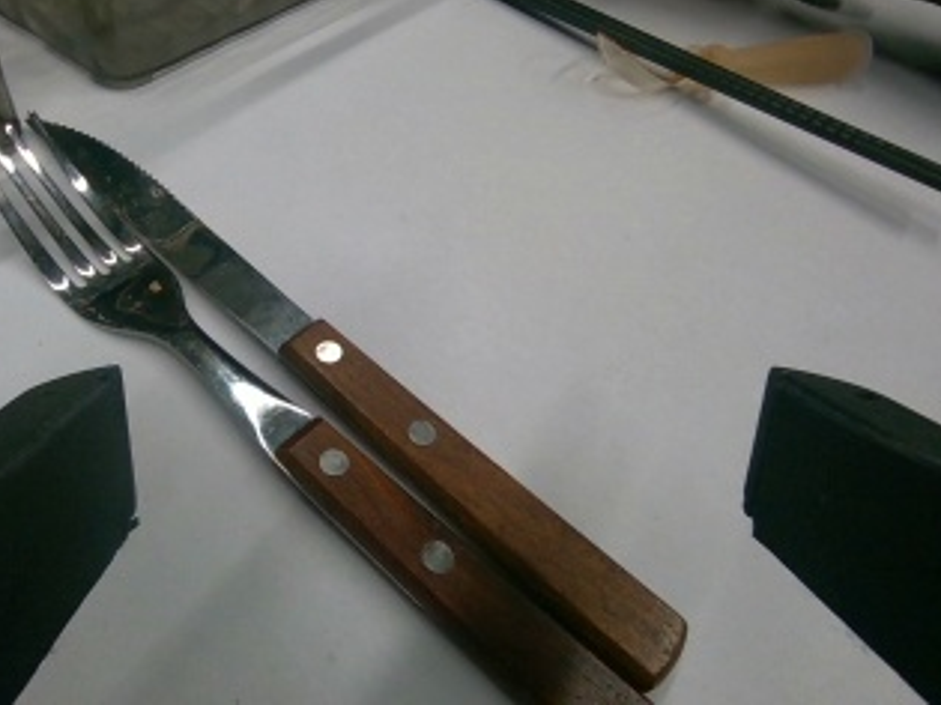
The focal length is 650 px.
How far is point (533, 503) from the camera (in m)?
0.13
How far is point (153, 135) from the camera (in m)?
0.19
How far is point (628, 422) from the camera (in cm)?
15.5
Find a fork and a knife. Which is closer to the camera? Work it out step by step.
Fork: pixel (112, 282), depth ~ 15.4 cm
Knife: pixel (587, 592), depth ~ 11.8 cm
Depths: 11.8 < 15.4
Closer: knife
